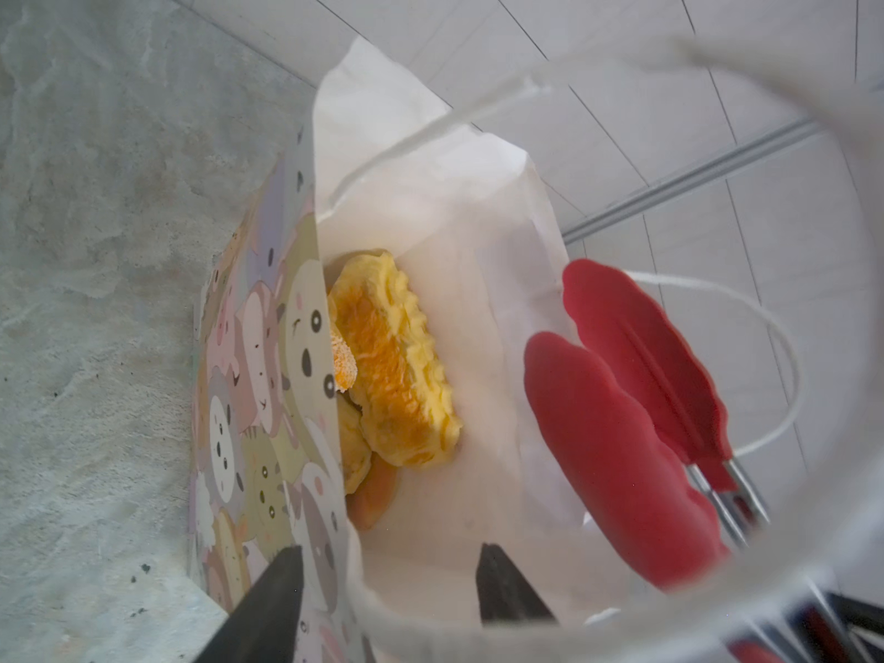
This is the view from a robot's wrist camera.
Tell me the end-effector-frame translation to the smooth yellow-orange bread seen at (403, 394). right: 0.3 inches, down: 1.8 inches and forward: 5.7 inches
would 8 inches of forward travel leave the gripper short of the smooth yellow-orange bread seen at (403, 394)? nope
